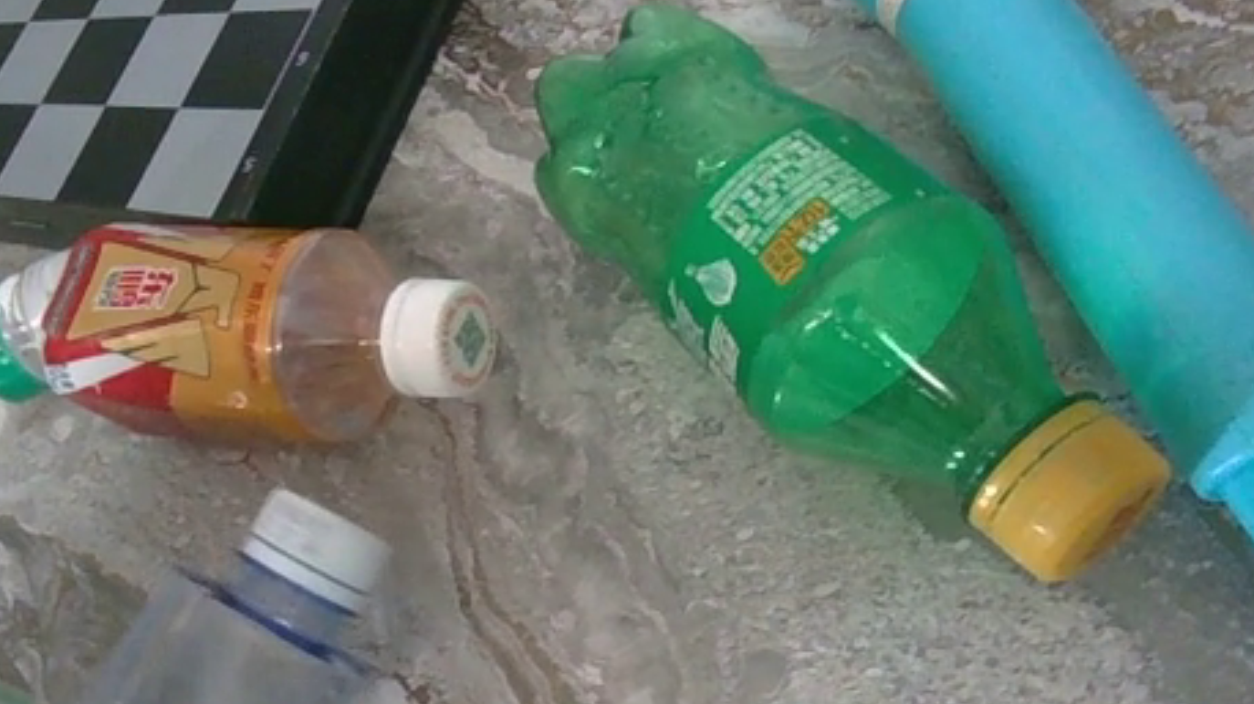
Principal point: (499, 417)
What translation vector, in centimeters, points from the camera to the teal pen-like tube? Axes: x right, y down, z forward.
(13.1, -0.7, 18.7)
Provide the 3D position vector of the green bottle in the camera's frame, axes x right, y down, z forward, in centimeters.
(6.5, -2.3, 19.7)
